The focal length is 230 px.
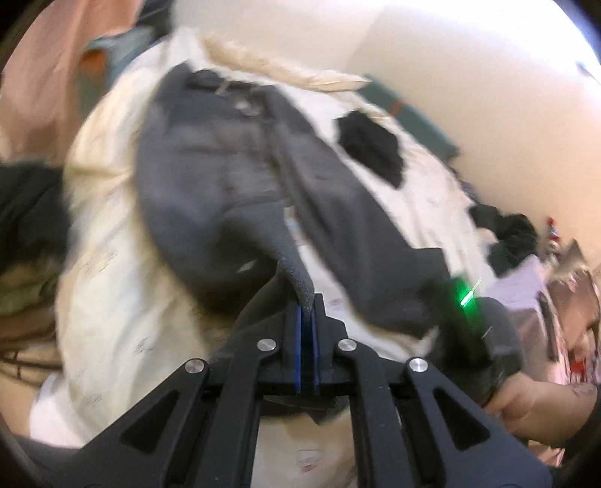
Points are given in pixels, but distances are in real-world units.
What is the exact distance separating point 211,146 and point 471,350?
0.48 m

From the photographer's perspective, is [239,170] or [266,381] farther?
[239,170]

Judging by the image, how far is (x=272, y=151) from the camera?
458 millimetres

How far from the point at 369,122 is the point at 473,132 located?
683 mm

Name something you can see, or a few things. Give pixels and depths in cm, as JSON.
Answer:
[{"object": "black garment", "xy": [370, 148], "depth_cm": 66.6}, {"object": "waistband", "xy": [222, 85], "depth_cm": 57.4}, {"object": "cream quilt", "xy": [109, 270], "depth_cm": 19.3}, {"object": "dark grey pants", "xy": [233, 176], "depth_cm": 37.3}]

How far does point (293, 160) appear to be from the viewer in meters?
0.47

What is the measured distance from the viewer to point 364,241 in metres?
0.42

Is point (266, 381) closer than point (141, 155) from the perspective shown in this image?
Yes

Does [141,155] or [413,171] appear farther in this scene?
[413,171]

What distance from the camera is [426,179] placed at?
2.738ft

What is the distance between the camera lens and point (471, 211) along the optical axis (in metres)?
0.77

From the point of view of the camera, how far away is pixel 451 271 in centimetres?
50.5

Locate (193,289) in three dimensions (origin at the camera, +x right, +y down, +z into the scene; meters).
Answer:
(-0.122, 0.056, 0.237)

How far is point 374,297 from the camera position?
13.51 inches

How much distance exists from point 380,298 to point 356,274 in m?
0.06

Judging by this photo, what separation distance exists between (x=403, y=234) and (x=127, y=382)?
57.0 cm

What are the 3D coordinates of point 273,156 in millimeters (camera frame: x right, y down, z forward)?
(-58, -172, 450)

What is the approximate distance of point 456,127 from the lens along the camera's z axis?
38.78 inches
